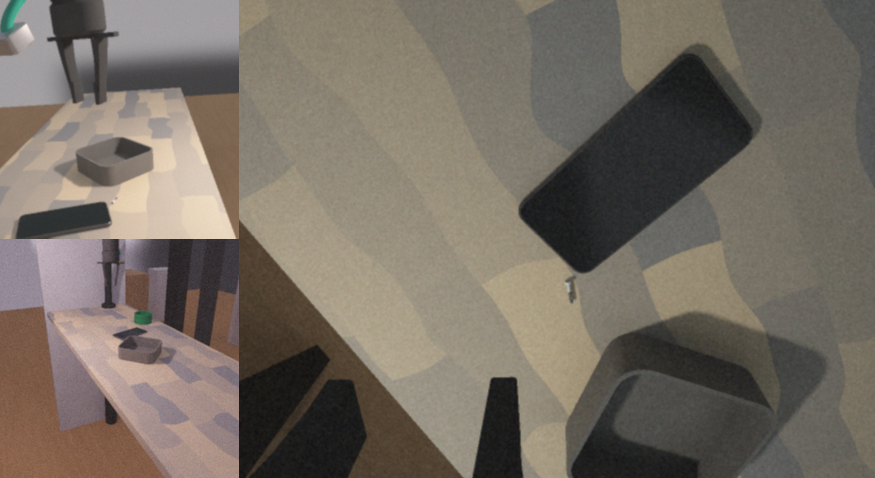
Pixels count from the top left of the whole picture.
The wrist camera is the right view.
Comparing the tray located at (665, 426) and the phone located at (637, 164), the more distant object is the tray.
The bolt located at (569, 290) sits thirty-five centimetres from the camera.
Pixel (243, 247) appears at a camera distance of one hundred thirty-three centimetres.
